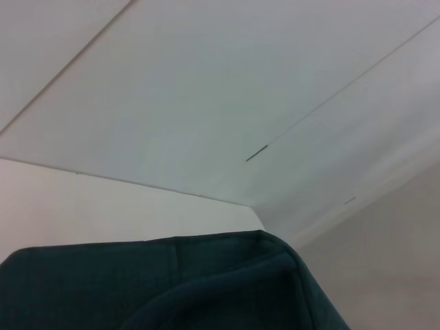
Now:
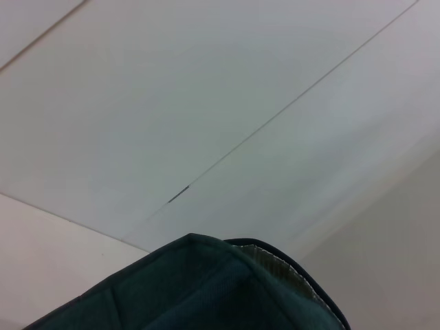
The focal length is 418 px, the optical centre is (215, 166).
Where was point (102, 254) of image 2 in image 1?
[180, 216]
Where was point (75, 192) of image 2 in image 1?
[151, 163]
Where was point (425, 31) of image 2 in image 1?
out of view
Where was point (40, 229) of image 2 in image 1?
[118, 203]
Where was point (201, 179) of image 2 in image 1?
[282, 137]
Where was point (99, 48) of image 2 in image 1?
[163, 34]
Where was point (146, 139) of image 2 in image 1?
[220, 111]
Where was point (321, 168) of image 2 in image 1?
[425, 110]
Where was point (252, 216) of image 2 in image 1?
[339, 162]
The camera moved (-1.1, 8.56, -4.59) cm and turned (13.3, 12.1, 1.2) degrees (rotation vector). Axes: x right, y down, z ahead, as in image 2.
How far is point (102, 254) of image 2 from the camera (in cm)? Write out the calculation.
In image 1: (180, 216)
Lens distortion: small
Without the rotation = (180, 216) rotated by (-13.3, -12.1, -1.2) degrees = (85, 326)
Parallax in y = 326 - 254 = 72 px
Pixels from centre = 326 - 166 = 160 px
Depth = (focal length * move down - pixels from centre * move ahead) / parallax = (418 * 8.56 - 160 * (-4.59)) / 72 = (3578.08 - (-734.4)) / 72 = 4312.48 / 72 = 59.9 cm
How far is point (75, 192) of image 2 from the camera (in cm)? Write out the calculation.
In image 1: (151, 163)
Lens distortion: small
Without the rotation = (151, 163) rotated by (-13.3, -12.1, -1.2) degrees = (54, 267)
Parallax in y = 267 - 192 = 75 px
Pixels from centre = 267 - 166 = 101 px
Depth = (focal length * move down - pixels from centre * move ahead) / parallax = (418 * 8.56 - 101 * (-4.59)) / 75 = (3578.08 - (-463.59)) / 75 = 4041.67 / 75 = 53.9 cm
